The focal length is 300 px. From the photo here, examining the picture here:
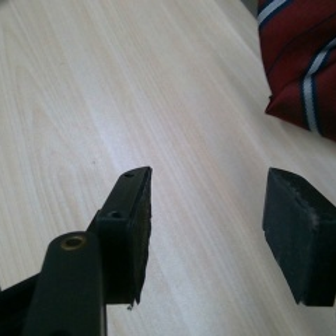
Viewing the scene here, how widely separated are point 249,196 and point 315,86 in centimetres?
6.5

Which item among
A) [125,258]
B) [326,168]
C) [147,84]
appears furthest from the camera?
[147,84]

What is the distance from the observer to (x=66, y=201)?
0.20 meters

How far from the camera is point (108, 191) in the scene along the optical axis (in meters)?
0.19

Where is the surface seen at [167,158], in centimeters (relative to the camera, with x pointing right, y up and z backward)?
(0.0, 0.6, -18.5)

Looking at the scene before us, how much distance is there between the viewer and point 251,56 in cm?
18.1

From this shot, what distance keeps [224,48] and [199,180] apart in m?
0.08

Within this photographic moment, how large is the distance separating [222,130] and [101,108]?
83mm

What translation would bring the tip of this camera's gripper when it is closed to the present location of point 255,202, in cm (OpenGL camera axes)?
(3.5, -1.0, -5.3)

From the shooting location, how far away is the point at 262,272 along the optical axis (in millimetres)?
157

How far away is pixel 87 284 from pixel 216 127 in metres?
0.14

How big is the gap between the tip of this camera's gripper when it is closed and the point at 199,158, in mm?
69

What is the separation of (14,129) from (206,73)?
0.14 metres

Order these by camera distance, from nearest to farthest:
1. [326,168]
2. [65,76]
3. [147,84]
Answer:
[326,168] → [147,84] → [65,76]

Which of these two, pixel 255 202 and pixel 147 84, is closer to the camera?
pixel 255 202

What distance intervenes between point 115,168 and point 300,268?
13.8 cm

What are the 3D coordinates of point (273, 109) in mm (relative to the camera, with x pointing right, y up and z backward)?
(53, 29, -150)

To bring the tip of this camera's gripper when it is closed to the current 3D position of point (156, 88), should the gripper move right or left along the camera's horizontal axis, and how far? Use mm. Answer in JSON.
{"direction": "left", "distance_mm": 20}

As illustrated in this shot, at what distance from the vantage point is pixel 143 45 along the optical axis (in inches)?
8.04

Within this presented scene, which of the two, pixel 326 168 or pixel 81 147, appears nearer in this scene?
pixel 326 168

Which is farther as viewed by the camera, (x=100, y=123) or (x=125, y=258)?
(x=100, y=123)

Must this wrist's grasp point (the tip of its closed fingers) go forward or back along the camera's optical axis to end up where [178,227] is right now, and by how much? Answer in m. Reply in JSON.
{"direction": "forward", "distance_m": 0.063}

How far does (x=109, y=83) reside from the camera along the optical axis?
206mm

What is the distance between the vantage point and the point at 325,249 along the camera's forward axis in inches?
2.74

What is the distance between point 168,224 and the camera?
177mm

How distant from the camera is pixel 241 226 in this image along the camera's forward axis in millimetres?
165

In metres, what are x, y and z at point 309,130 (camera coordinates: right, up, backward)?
(0.078, 0.020, -0.164)
